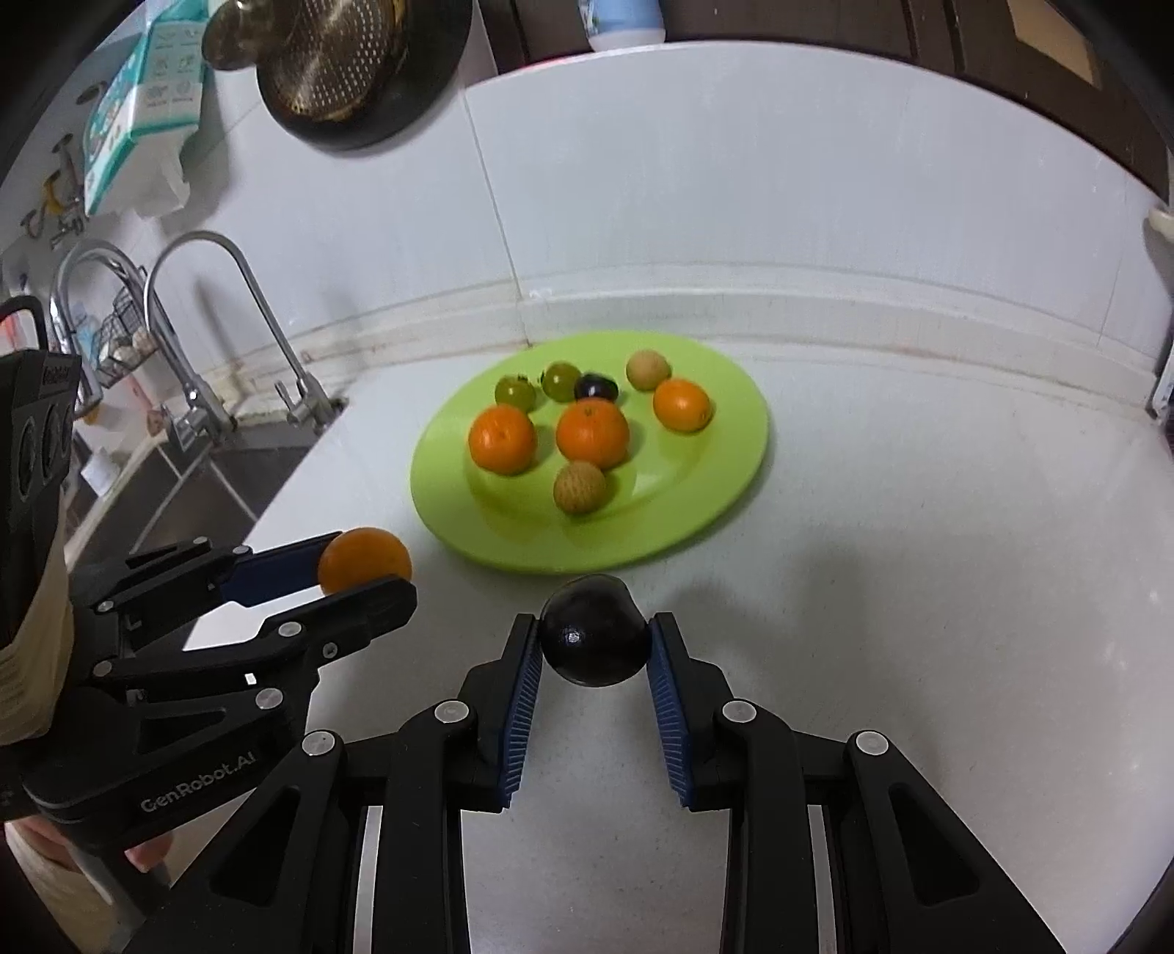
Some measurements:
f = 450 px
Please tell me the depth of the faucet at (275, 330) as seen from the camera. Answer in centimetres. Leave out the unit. 32.9
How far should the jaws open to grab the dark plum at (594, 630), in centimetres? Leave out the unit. 2.6
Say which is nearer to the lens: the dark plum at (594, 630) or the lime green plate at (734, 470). dark plum
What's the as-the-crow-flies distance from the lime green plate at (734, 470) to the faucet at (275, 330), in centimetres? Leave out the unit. 41.6
